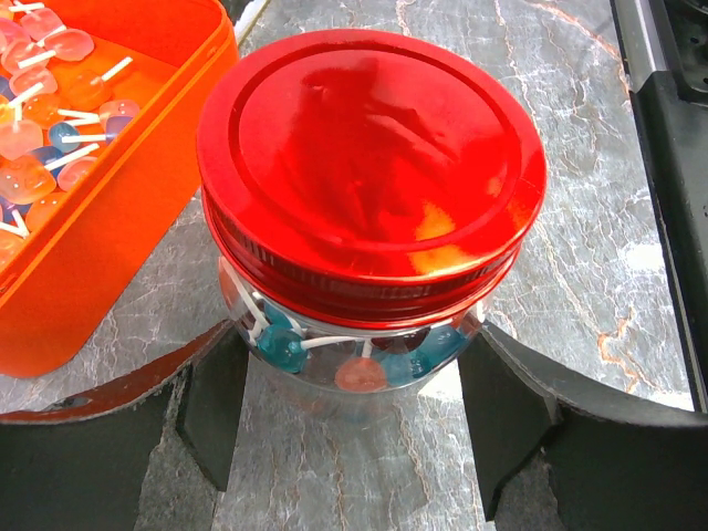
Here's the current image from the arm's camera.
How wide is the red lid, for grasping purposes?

Around 2.2 in.

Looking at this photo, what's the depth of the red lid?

Around 2.8 in.

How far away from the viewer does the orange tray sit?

Around 6.5 in.

